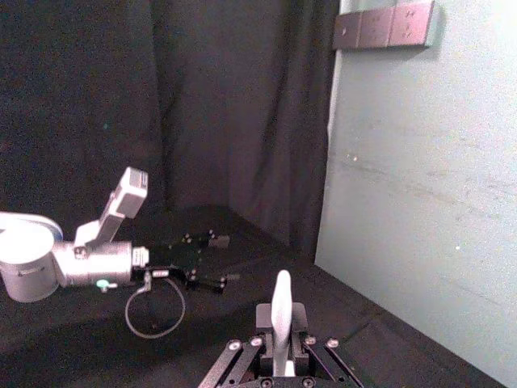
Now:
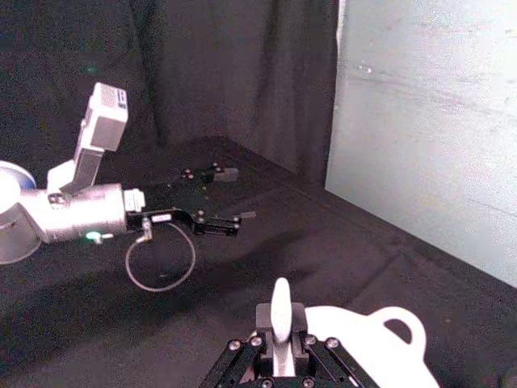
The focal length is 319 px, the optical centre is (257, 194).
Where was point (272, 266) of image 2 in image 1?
[252, 325]
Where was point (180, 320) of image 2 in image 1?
[165, 366]
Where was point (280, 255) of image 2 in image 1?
hidden
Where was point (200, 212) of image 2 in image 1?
[193, 272]
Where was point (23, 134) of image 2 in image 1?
[53, 191]
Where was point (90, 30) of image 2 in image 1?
[124, 113]
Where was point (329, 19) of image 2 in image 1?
[322, 116]
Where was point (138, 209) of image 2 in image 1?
[142, 265]
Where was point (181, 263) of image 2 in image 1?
[171, 316]
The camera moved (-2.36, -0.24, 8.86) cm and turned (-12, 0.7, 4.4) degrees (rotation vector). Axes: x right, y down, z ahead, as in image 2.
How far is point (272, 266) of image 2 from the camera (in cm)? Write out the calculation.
Same point in image 1: (252, 325)
Lens distortion: small
With the camera's turn undone = (252, 325) rotated by (12, -0.7, -4.4) degrees = (256, 252)
Parallax in x = 256 - 272 = -16 px
Pixels from centre = 256 - 257 = -1 px
Depth = (focal length × move right - pixels from centre × move ahead) / parallax = (319 × (-2.36) - (-1) × 8.86) / (-16) = (-752.84 - (-8.86)) / (-16) = -743.98 / (-16) = 46.5 cm
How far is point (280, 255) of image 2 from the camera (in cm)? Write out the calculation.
Same point in image 1: hidden, so can't triangulate
Estimated depth ≈ 47.9 cm
